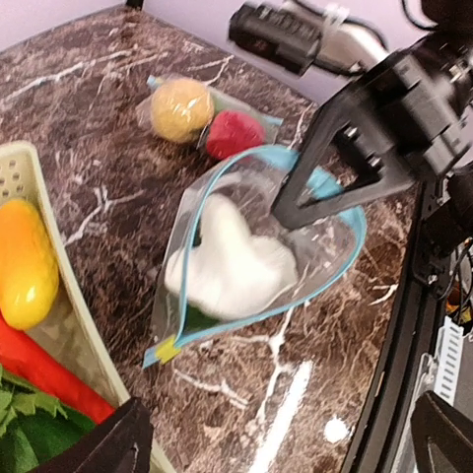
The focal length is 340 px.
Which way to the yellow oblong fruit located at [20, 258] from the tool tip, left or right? left
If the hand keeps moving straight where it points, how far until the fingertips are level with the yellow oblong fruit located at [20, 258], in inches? 4.5
